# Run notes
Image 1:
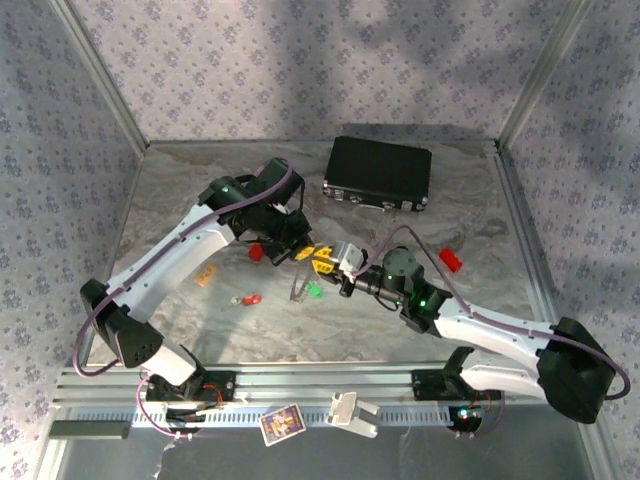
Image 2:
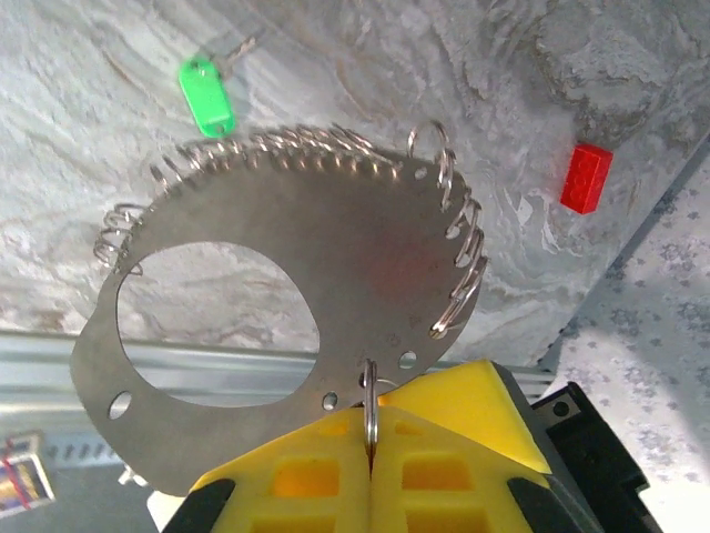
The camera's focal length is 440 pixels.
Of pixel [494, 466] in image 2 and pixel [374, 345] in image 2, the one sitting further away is pixel [374, 345] in image 2.
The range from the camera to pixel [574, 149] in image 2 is 17.2 inches.
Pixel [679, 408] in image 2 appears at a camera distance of 22.4 inches.
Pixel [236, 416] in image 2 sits 5.7 inches from the camera.
